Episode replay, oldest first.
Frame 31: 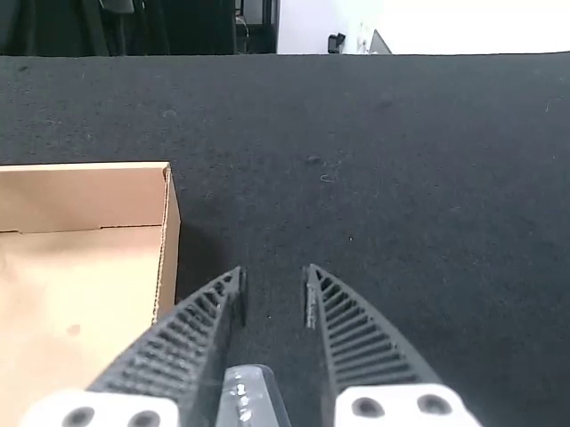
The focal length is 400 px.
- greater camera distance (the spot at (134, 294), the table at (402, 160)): the table at (402, 160)
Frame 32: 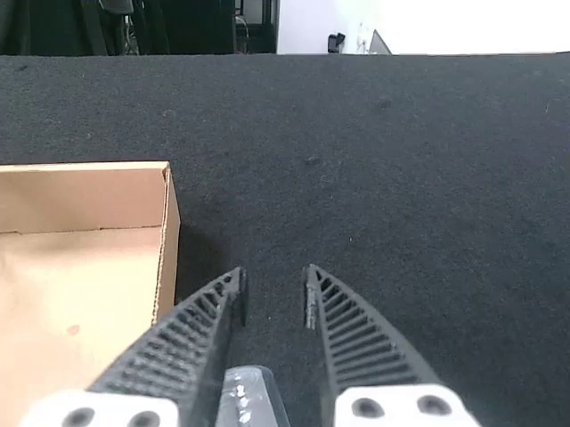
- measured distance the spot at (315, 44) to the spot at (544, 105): 120.3 centimeters
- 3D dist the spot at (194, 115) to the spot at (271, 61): 11.6 centimeters
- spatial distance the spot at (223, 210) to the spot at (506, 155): 23.8 centimeters
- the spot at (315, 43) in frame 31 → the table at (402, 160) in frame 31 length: 117.1 centimeters
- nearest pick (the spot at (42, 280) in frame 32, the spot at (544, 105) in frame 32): the spot at (42, 280) in frame 32
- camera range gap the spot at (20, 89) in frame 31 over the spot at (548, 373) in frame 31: 16.4 centimeters
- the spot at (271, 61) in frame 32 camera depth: 42.8 centimeters
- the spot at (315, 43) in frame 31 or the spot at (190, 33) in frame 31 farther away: the spot at (315, 43) in frame 31
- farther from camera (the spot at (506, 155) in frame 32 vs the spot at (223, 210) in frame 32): the spot at (506, 155) in frame 32
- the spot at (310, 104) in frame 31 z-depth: 35.2 centimeters
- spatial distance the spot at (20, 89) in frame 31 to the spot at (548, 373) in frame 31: 45.5 centimeters
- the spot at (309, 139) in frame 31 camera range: 32.2 centimeters
